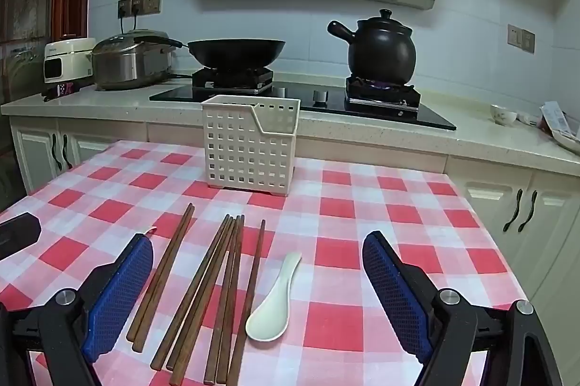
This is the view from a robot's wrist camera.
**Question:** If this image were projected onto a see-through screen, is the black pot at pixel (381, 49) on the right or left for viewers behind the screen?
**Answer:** Left.

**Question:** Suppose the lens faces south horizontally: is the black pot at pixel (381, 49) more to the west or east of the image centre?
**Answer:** West.

